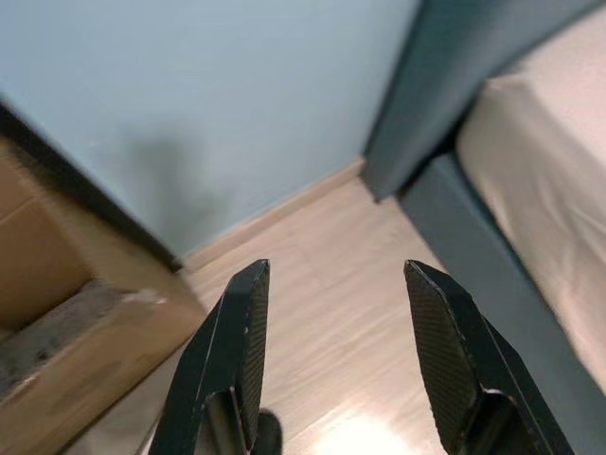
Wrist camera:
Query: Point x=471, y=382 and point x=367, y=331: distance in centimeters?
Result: 72.6 centimeters.
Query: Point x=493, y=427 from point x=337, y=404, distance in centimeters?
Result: 71.2 centimeters.
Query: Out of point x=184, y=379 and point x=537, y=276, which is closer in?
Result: Point x=184, y=379.
